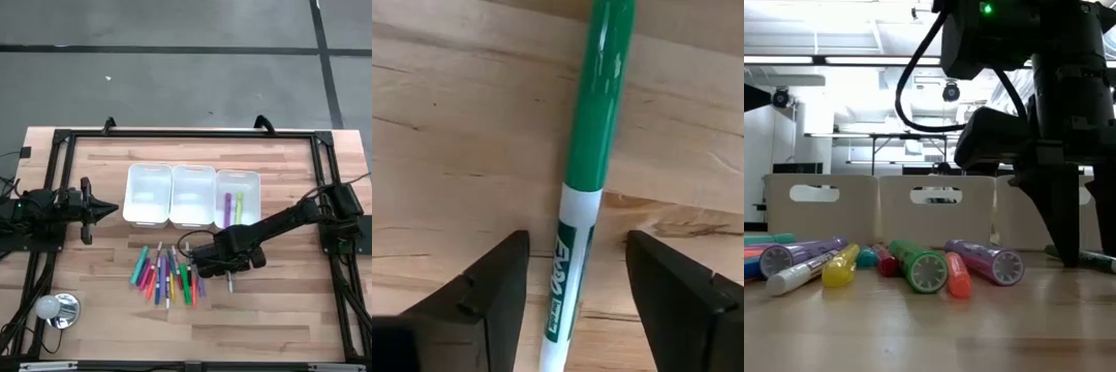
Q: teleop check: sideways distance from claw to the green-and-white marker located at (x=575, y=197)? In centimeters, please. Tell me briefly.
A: 0.4 centimetres left, approximately.
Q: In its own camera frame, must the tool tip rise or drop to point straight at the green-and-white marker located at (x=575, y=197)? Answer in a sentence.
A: The answer is up.
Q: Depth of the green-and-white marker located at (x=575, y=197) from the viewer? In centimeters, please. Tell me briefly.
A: Somewhere near 8.9 centimetres.
